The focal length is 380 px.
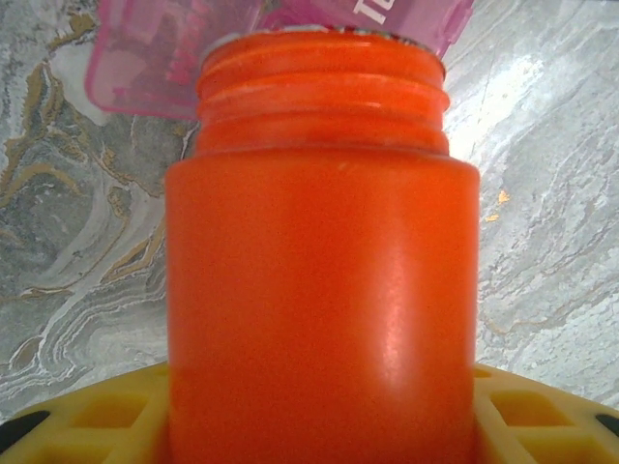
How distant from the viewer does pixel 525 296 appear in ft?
0.477

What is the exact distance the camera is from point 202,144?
64 mm

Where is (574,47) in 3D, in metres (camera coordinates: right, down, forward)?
(0.077, -0.055, 0.111)

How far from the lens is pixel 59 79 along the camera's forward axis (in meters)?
0.097

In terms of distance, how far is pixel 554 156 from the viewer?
12.4 cm

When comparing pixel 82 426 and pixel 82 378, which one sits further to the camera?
pixel 82 378

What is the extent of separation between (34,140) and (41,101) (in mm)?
11

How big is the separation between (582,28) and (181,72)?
0.377ft

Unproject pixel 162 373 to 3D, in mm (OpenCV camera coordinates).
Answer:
(-30, 28, 75)

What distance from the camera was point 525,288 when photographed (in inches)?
5.66

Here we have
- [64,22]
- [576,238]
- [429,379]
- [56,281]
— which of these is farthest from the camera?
[576,238]

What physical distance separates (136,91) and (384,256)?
8.5 centimetres

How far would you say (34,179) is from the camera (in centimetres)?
10.5

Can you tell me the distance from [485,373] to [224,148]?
67 mm

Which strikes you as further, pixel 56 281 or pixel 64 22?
pixel 56 281

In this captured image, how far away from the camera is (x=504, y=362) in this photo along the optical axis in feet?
0.518

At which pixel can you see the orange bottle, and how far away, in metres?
(319, 290), 0.052 metres

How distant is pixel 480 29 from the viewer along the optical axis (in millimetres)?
105
